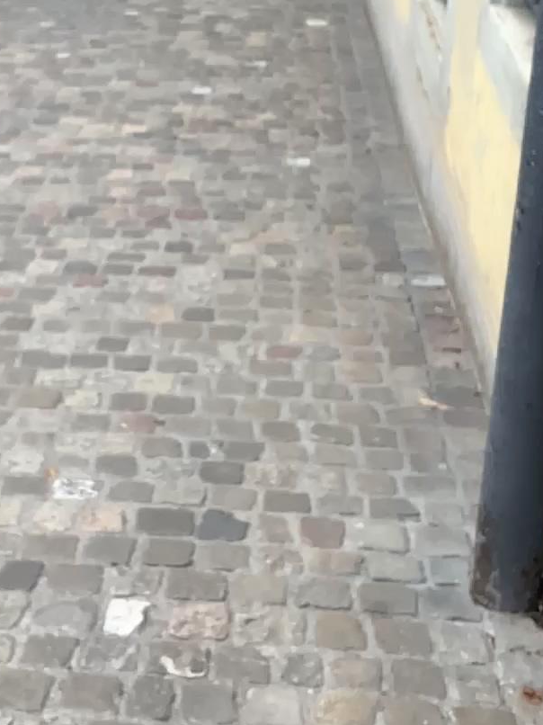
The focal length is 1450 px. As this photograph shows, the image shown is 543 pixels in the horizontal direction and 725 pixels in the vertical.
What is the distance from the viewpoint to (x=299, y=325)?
3515mm

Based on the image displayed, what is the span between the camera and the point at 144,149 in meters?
4.88

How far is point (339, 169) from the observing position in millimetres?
4701

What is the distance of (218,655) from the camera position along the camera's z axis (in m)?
2.31

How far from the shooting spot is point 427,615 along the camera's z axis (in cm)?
244

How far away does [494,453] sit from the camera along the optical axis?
2.57 metres

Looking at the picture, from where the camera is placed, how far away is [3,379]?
3.19m
